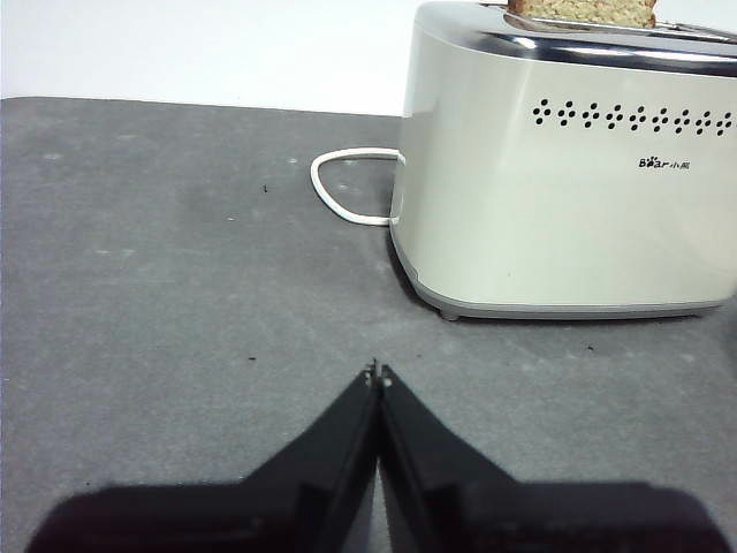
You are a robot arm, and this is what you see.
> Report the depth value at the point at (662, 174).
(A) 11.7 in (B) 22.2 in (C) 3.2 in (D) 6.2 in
(A) 11.7 in
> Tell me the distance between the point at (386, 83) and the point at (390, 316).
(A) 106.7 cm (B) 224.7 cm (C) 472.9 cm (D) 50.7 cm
(D) 50.7 cm
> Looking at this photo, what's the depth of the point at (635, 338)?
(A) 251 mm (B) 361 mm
(B) 361 mm
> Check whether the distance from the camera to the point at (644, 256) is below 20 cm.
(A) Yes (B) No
(B) No
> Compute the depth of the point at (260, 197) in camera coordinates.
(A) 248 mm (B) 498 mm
(B) 498 mm
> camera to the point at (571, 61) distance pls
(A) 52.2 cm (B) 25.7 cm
(B) 25.7 cm
